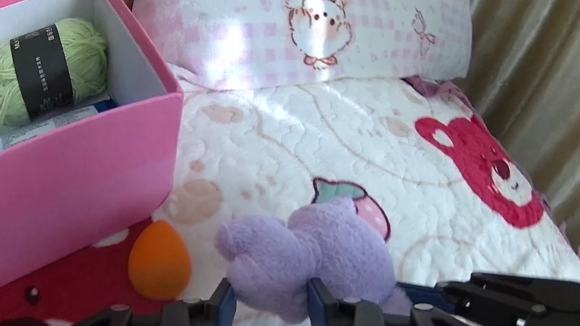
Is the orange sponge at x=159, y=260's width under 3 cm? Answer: no
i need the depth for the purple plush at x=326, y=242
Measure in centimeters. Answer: 16.1 cm
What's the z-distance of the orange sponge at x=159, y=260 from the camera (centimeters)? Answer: 18.7 cm
